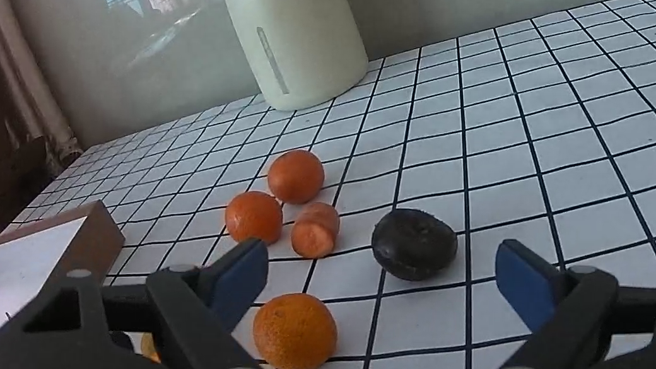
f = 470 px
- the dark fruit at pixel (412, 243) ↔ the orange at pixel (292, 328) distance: 3 inches.
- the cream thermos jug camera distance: 19 inches.
